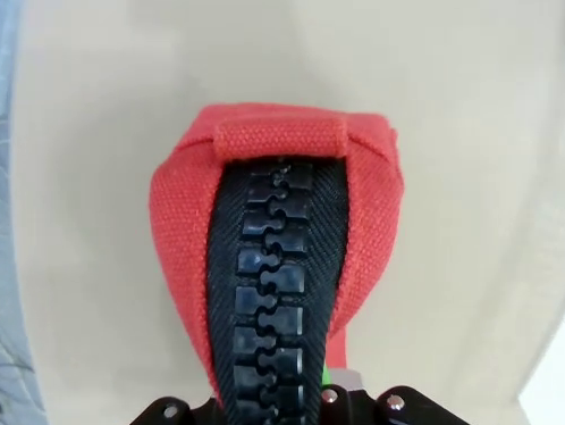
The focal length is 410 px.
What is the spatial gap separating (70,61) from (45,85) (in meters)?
0.020

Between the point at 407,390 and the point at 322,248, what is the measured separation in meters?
0.053

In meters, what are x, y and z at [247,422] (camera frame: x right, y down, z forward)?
(-0.007, 0.042, 0.076)

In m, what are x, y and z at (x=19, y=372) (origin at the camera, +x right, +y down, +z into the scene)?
(-0.973, 0.583, 1.228)

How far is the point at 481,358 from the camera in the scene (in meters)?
0.298

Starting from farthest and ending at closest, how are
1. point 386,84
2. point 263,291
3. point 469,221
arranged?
point 469,221, point 386,84, point 263,291

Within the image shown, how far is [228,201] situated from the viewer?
84mm

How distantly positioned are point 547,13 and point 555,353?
0.288 meters

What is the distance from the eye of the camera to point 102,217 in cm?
22.4

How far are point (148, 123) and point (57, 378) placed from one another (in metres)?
0.207

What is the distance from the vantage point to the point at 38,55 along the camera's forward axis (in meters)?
0.187

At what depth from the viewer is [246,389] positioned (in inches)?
2.97

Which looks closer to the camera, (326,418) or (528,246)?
(326,418)

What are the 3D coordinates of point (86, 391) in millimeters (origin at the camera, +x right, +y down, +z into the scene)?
(-149, 136, 269)

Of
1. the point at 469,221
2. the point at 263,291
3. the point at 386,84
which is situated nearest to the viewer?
the point at 263,291

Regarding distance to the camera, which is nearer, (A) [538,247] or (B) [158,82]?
(B) [158,82]

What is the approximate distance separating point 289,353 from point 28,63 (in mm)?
211

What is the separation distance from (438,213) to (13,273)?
1.294 m

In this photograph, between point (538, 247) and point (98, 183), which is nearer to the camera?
point (98, 183)

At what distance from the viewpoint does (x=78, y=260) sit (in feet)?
0.761

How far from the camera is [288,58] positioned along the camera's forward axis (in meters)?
0.205

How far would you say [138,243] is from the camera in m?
0.233

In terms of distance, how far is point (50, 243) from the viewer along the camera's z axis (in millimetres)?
226
